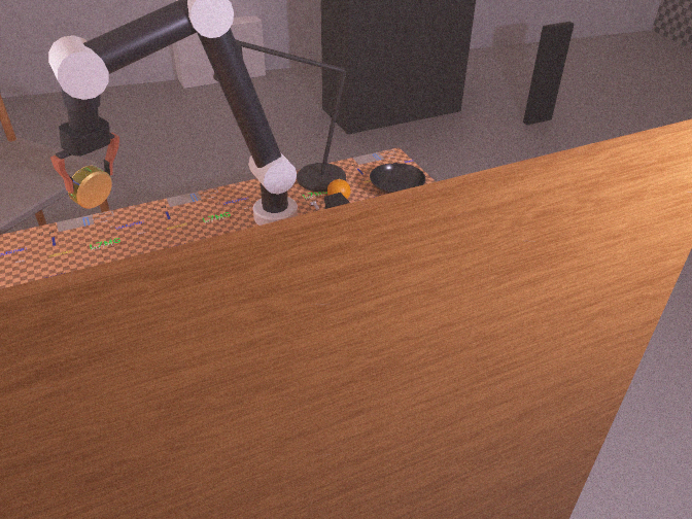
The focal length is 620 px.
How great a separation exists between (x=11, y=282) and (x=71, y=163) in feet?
2.646

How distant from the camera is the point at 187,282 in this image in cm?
61.7

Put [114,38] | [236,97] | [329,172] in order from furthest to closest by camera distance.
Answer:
[329,172] → [236,97] → [114,38]

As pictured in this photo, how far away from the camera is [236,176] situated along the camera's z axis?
2.878m

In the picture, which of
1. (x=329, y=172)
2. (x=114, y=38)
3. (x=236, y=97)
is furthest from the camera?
(x=329, y=172)

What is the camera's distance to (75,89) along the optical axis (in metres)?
1.080

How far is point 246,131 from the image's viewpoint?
4.456ft

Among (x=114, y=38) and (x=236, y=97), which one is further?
(x=236, y=97)

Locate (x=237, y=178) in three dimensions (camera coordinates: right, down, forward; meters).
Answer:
(-0.501, -0.373, 2.864)

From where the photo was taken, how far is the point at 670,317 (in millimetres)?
2167

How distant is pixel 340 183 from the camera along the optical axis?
62.37 inches

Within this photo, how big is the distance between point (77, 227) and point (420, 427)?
1.006 metres

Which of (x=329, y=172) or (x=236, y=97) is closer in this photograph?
(x=236, y=97)

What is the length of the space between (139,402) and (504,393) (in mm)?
601

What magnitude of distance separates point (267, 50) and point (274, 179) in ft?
1.014

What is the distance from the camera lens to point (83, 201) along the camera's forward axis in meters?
1.258

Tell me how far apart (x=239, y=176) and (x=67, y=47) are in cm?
181.1

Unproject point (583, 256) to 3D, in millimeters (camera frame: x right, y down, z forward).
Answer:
(342, -4, 890)

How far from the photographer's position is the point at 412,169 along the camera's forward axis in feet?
5.567

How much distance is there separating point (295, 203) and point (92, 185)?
484 mm

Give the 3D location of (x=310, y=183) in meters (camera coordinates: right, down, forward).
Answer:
(-0.095, -0.202, 1.652)

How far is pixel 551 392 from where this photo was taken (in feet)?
3.602
